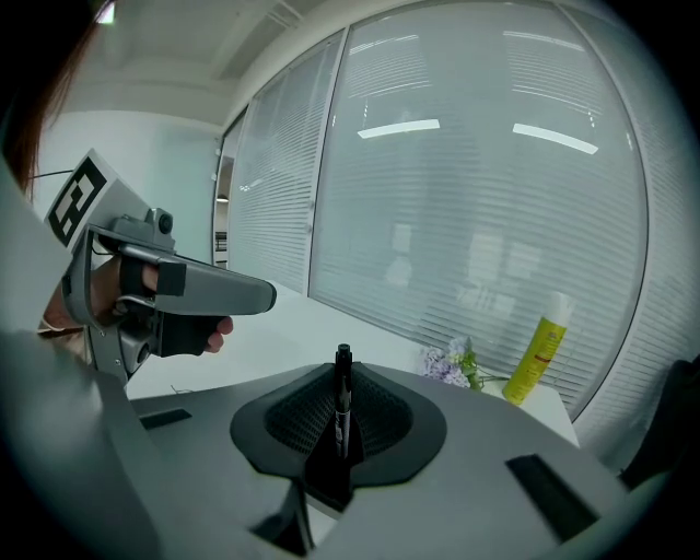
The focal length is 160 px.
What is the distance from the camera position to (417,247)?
1.392ft

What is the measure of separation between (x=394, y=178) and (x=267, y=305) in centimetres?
48.4

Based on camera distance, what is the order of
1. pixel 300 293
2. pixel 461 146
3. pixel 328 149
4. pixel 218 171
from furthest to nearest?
pixel 218 171 > pixel 300 293 > pixel 328 149 > pixel 461 146

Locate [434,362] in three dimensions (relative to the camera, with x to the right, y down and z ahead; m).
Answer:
(0.163, 0.160, 0.281)

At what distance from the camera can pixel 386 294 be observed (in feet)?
1.62

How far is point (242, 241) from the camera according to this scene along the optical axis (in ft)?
3.40

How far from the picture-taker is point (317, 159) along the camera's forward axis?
561mm

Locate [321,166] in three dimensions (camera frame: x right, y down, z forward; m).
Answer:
(-0.114, -0.441, 0.564)

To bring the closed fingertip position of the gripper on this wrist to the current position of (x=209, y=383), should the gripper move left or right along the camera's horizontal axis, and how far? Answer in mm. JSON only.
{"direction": "left", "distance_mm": 243}

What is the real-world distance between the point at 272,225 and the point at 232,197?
77.7 cm

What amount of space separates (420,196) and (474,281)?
0.852 ft

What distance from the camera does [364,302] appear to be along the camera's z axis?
54.2cm

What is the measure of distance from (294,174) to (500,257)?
2.685ft

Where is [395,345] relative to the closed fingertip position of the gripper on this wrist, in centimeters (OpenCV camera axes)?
(13.3, 13.0, 33.4)

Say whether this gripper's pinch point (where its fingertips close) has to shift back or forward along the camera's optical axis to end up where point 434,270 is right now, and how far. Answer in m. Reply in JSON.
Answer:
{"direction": "forward", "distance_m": 0.299}

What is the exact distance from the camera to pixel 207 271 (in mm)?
74

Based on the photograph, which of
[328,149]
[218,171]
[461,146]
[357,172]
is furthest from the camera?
[218,171]

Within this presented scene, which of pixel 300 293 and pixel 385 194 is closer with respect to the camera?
pixel 385 194

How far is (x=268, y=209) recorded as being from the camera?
801 millimetres

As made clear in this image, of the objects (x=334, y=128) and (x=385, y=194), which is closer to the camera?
(x=385, y=194)

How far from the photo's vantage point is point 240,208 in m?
1.03

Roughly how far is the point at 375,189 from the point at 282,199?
19.39 inches

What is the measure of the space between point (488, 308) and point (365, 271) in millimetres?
361

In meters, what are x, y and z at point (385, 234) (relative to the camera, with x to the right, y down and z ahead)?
(0.103, -0.134, 0.470)

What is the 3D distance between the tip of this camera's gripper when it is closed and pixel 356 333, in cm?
38.5

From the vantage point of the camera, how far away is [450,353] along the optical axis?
26.9 centimetres

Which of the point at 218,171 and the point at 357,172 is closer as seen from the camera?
the point at 357,172
